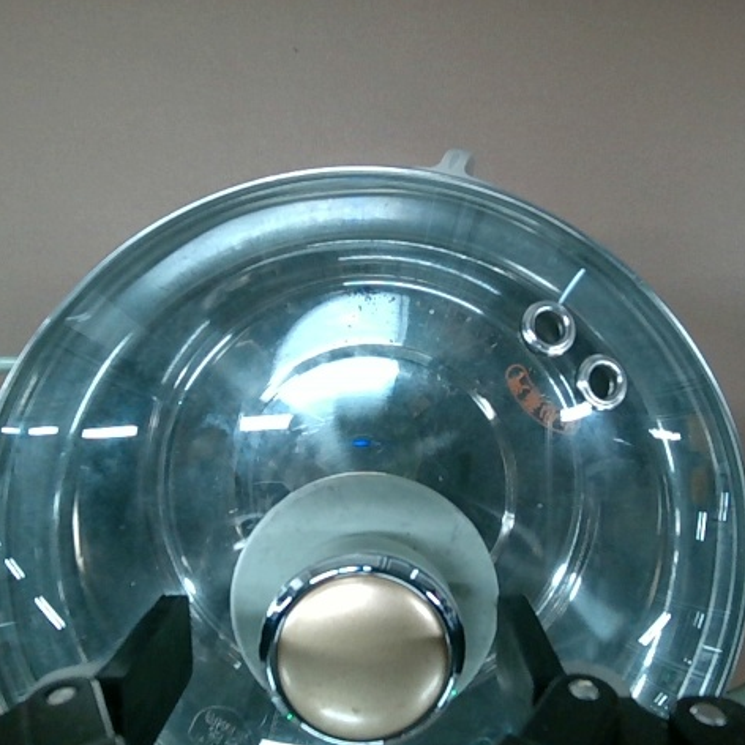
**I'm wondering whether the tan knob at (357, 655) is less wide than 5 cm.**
yes

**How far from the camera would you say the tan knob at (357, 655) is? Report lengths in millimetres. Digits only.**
129

